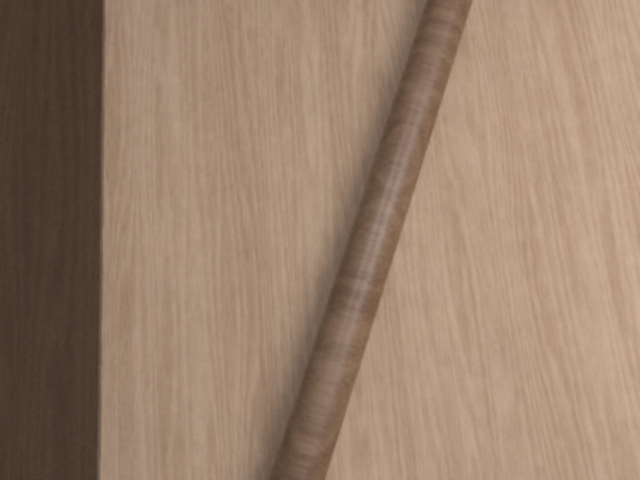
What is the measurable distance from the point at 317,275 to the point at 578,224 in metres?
0.140

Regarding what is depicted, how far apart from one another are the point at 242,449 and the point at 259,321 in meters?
0.064

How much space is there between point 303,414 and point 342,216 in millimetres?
113

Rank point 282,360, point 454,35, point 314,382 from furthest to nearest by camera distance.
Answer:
point 454,35, point 282,360, point 314,382

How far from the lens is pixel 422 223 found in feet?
1.568

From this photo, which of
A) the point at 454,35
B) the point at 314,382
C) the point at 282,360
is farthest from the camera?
the point at 454,35

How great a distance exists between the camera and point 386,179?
459 millimetres

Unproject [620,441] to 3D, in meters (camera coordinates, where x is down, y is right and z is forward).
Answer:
(0.097, 0.145, 0.437)

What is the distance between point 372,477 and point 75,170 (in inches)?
34.43

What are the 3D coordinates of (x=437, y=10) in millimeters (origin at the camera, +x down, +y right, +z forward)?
(-126, 64, 496)

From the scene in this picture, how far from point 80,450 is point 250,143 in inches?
27.56

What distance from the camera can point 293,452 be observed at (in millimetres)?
412

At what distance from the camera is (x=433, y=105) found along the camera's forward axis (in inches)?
18.85

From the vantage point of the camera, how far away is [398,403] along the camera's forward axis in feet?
1.458

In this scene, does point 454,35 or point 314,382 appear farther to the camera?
point 454,35

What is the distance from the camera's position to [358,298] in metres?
0.437

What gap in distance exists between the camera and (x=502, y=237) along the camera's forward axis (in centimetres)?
47.5

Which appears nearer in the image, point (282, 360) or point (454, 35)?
point (282, 360)

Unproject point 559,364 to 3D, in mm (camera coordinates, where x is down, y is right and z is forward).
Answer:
(62, 119, 451)

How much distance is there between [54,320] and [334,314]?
0.778 meters

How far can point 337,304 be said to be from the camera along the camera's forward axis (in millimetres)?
438

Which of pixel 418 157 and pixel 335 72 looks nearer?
pixel 418 157

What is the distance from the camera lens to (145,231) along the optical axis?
1.566 ft
